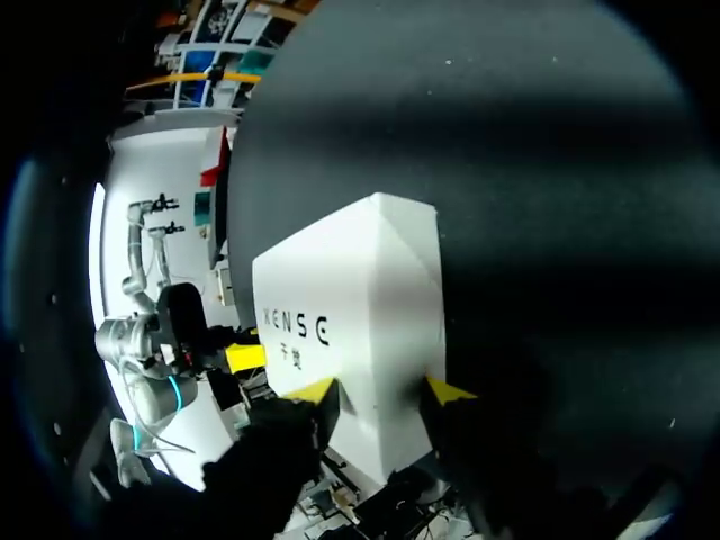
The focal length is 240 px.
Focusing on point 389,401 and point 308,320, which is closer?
point 389,401

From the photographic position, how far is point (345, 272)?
9.7cm

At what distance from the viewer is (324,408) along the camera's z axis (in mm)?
83

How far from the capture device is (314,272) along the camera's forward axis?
11.8cm

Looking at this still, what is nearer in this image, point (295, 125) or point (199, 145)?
point (295, 125)

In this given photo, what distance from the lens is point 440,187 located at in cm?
10.8

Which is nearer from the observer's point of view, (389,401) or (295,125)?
(389,401)

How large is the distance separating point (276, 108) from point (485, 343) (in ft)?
1.354

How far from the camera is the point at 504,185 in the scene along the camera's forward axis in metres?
0.084

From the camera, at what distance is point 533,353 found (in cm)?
8.5

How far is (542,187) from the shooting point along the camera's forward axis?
0.072 metres

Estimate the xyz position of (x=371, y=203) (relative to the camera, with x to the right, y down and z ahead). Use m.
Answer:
(-0.002, -0.033, 0.087)

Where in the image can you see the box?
[360, 305]

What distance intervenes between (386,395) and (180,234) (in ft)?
10.801

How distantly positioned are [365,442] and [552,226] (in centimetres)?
12.5

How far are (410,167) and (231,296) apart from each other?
2.908 m

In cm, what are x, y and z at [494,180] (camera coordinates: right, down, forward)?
(5.2, -4.8, 8.7)

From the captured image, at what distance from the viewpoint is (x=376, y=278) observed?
0.087m
